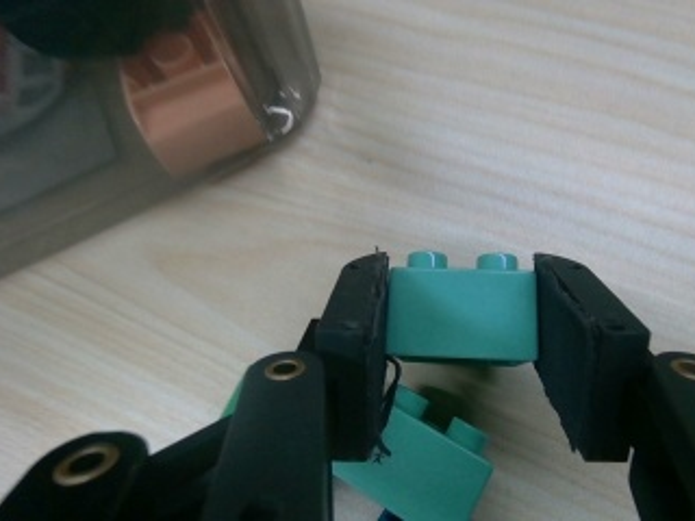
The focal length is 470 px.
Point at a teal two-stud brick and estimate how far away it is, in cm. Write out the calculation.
Pixel: (459, 313)
Opposite edges: (461, 270), (461, 361)
Size in the image = 361 - 270 = 91 px
Actual size ≈ 1.8 cm
Distance = focal length * actual size / size in the image = 470 * 1.8 / 91 = 9.3 cm
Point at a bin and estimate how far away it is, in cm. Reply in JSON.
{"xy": [92, 131], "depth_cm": 16.8}
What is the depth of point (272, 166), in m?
0.162
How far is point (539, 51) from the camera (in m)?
0.169
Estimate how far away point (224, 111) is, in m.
0.140
